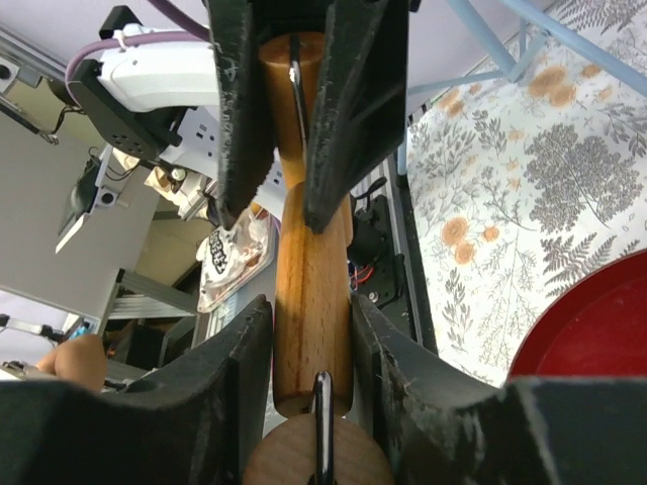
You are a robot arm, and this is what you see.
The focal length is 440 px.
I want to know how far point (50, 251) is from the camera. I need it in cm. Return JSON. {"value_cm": 209.8}
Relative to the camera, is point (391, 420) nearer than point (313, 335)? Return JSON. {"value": true}
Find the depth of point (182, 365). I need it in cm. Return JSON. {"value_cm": 8.5}
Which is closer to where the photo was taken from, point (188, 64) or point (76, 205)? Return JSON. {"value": "point (188, 64)"}
